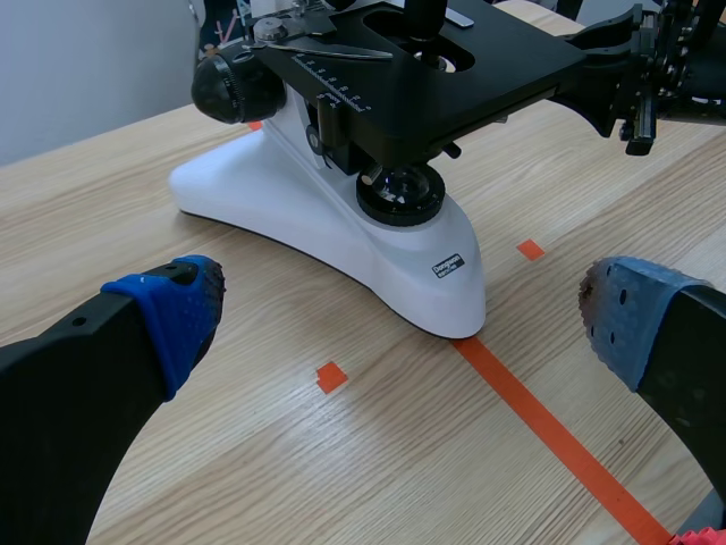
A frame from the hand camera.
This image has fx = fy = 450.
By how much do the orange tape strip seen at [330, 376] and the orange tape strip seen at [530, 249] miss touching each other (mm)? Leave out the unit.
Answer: 198
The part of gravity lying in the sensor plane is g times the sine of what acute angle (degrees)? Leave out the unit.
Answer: 38
